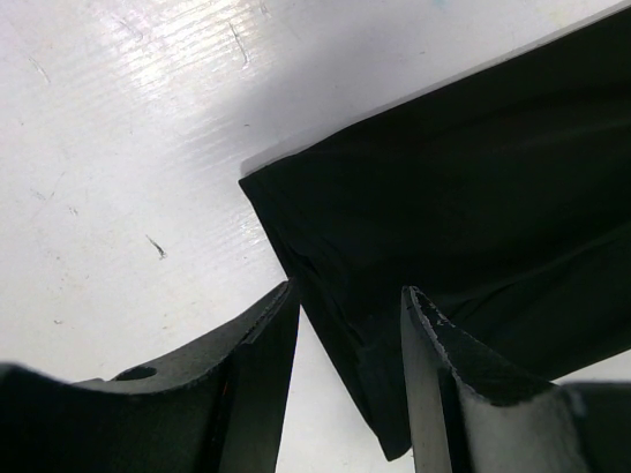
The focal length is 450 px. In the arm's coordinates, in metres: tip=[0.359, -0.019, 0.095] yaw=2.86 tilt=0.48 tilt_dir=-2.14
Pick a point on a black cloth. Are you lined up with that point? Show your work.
Black cloth: pixel (551, 194)
Where the gripper would land: (332, 208)
Offset right in the image: about 0.116 m
Offset up in the image: about 0.003 m
Image right, in the arm's axes = (cos(yaw), sin(yaw)) = (cos(2.86), sin(2.86)) = (-0.961, 0.278)
Image up, in the arm's axes = (-sin(yaw), cos(yaw)) = (-0.278, -0.961)
Move = offset right * image right + offset up * image up = 0.116 * (-0.961, 0.278) + 0.003 * (-0.278, -0.961) = (-0.112, 0.029) m
Target = tip + move = (0.359, -0.019) + (-0.112, 0.029) = (0.247, 0.010) m
Length of the move = sqrt((-0.112)^2 + 0.029^2) = 0.116 m
Lined up (within 0.02 m)? 0.116 >= 0.02, so no
